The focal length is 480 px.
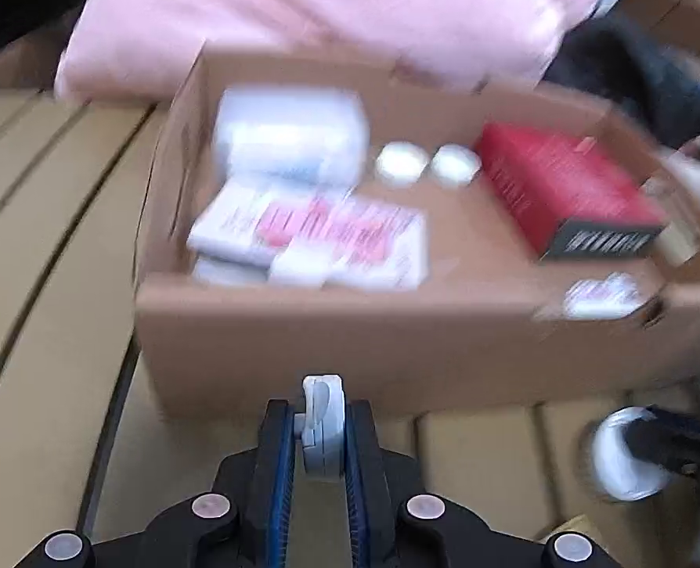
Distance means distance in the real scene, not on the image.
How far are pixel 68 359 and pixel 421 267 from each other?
0.159m

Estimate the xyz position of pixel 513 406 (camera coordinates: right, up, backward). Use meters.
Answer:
(0.072, -0.053, -0.197)

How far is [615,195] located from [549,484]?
19.6cm

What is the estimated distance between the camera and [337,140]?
0.257 m

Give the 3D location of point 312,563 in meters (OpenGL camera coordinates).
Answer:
(-0.011, -0.092, -0.140)

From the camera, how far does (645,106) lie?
1.278 ft

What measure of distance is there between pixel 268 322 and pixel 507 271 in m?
0.173

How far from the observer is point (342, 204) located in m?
0.246

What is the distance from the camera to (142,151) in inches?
11.27

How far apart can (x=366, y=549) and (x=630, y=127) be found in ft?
1.174

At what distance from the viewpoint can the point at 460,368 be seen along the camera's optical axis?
163 millimetres

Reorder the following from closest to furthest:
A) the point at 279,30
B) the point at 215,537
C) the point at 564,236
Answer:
1. the point at 215,537
2. the point at 564,236
3. the point at 279,30

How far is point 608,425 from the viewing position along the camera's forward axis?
184 millimetres

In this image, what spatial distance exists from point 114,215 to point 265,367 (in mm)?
153

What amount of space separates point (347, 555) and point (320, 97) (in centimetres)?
24.7

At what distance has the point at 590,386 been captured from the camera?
198mm

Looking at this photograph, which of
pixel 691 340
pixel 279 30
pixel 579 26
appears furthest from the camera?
pixel 579 26

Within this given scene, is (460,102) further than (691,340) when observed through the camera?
Yes

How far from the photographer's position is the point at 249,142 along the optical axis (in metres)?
0.245

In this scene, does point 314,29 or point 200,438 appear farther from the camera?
point 314,29

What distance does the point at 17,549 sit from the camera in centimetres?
11.5

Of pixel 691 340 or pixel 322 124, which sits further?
pixel 322 124

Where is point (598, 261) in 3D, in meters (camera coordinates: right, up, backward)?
(0.159, 0.015, -0.279)
